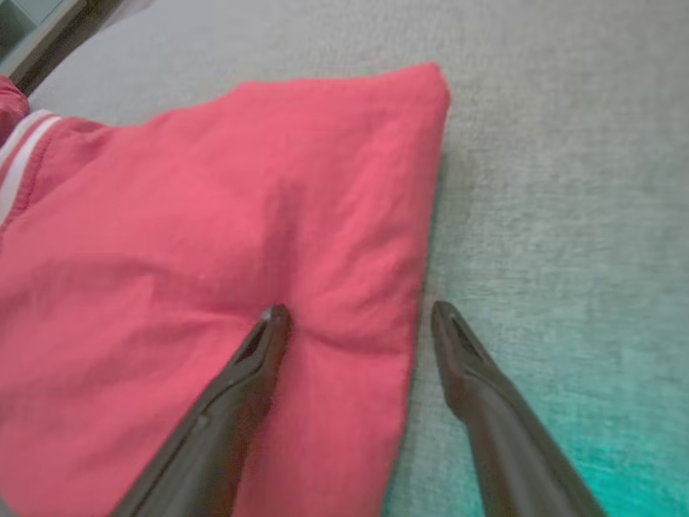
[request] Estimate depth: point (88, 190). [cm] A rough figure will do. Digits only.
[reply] 14
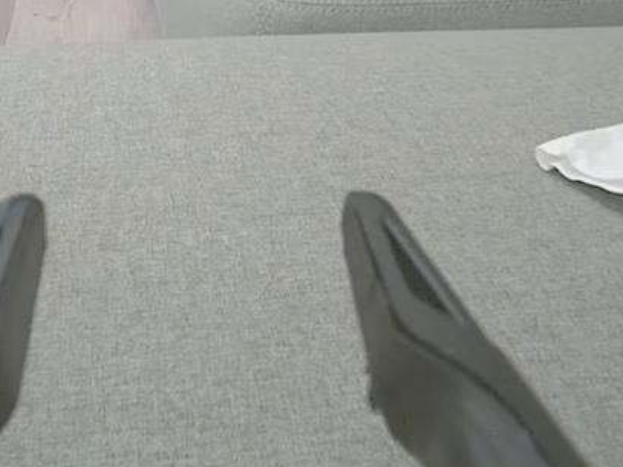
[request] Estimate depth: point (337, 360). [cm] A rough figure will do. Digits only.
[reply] 25
